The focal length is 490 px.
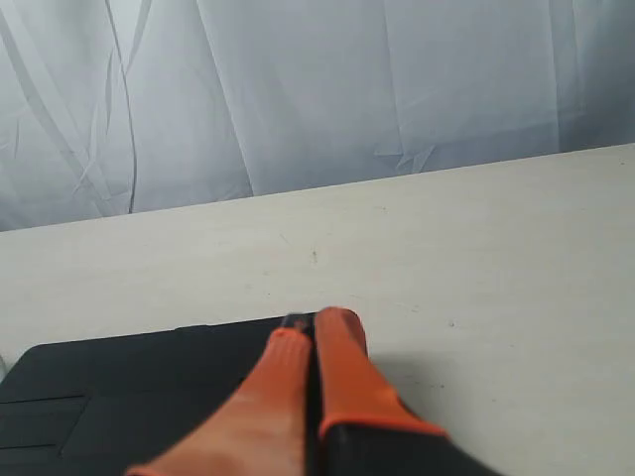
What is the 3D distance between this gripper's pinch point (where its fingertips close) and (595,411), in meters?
0.28

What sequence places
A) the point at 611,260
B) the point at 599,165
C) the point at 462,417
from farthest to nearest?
the point at 599,165
the point at 611,260
the point at 462,417

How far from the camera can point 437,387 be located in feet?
1.15

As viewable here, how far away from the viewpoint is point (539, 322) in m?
0.39

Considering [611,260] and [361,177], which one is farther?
[361,177]

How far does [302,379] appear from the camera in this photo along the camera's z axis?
3.39 inches

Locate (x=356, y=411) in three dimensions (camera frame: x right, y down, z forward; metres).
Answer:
(0.006, 0.029, 0.075)

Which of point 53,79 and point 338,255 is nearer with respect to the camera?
point 338,255

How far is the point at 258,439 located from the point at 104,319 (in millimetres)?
488

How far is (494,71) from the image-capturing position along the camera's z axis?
2.242ft

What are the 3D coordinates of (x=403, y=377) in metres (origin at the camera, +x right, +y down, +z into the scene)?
(0.065, 0.117, 0.363)

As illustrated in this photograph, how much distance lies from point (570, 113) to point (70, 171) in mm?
779

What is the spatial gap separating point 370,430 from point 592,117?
29.67 inches

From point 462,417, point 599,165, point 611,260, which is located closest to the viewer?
point 462,417

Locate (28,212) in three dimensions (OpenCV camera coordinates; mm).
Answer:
(-504, -10, 864)

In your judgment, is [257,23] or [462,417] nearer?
[462,417]

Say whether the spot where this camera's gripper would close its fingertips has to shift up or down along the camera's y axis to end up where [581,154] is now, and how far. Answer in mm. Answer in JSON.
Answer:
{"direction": "up", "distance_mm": 115}

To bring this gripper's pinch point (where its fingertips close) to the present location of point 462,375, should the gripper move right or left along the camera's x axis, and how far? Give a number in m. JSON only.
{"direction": "right", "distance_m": 0.107}

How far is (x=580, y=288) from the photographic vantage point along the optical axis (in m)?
0.41

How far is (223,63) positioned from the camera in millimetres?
718

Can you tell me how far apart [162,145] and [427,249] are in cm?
48.2

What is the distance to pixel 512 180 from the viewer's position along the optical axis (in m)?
0.60

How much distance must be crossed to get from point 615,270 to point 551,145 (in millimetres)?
345

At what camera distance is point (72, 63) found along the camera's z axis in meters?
0.73

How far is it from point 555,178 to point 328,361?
579mm

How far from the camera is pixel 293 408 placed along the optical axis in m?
0.08

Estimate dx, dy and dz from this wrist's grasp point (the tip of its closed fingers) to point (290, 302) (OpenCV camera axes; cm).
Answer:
(-2.4, 4.9, 34.6)
